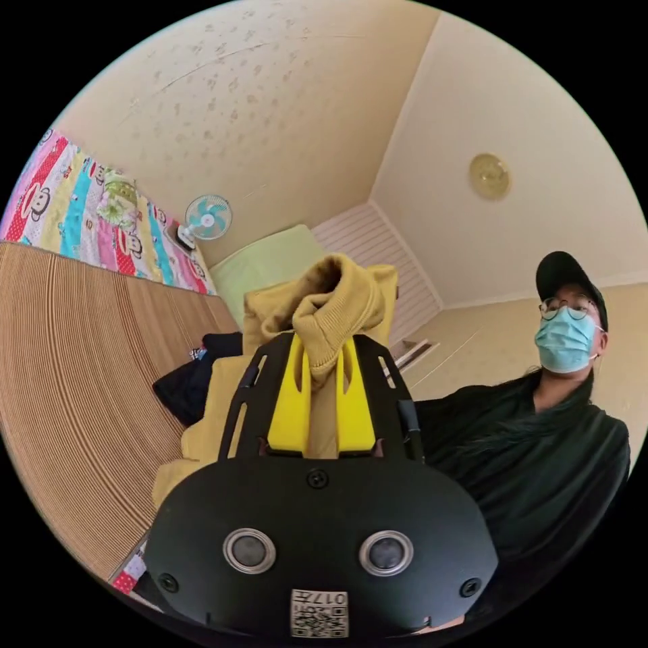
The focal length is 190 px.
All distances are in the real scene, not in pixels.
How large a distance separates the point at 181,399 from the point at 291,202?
2.09m

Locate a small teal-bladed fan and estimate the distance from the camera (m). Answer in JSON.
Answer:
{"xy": [206, 219], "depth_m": 1.056}

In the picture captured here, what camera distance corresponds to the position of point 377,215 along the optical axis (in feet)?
8.65

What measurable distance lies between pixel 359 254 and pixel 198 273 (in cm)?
221.5

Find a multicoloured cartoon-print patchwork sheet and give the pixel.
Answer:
(74, 209)

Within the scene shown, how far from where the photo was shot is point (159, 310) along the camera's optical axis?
649mm

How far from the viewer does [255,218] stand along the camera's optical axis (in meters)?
1.71

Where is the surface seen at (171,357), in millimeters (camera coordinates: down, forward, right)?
(106, 604, -624)

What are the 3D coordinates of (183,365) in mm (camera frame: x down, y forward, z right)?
(142, 638, -587)

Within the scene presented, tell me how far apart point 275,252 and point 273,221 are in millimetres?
388

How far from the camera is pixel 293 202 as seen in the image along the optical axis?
5.941 ft

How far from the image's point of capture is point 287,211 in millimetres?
1902

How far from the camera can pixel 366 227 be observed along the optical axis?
8.725 ft

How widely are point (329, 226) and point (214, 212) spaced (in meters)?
1.93

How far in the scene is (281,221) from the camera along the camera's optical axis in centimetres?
203.6

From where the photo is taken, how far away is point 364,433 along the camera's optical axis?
6.5cm

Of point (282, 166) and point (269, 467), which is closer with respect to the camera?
point (269, 467)

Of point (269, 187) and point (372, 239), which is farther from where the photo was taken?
point (372, 239)

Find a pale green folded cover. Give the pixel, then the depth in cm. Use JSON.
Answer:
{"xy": [270, 263], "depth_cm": 218.2}

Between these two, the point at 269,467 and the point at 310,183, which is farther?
the point at 310,183

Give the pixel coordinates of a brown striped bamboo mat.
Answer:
(74,378)
